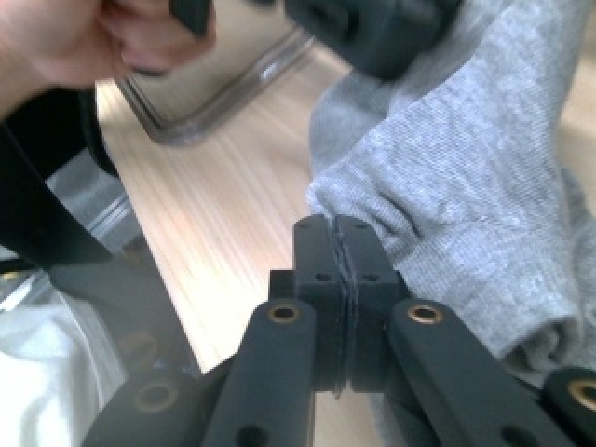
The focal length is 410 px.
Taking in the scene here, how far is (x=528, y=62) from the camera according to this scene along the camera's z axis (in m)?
0.085

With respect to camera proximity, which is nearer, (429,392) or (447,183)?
(429,392)

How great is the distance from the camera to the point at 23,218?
0.395m

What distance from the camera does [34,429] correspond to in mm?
176

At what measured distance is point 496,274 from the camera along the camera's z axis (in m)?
0.077

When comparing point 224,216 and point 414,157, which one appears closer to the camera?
point 414,157

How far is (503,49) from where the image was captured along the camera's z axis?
8.7 cm

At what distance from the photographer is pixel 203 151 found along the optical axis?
0.689 ft

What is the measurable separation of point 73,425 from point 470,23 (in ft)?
0.713

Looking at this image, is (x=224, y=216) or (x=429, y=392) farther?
(x=224, y=216)

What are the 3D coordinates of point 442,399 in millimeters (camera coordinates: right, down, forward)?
(19, 23, 52)

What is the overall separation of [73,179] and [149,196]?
154.3 centimetres

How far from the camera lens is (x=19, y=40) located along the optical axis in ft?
0.551

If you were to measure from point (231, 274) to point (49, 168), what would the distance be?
57.76 inches

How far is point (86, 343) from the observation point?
23.9 centimetres

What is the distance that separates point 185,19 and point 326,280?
0.112 meters

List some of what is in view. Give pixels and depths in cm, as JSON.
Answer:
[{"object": "sock", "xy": [459, 187], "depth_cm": 8.7}]

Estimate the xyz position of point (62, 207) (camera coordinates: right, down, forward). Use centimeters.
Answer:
(-25.2, -1.7, 42.8)
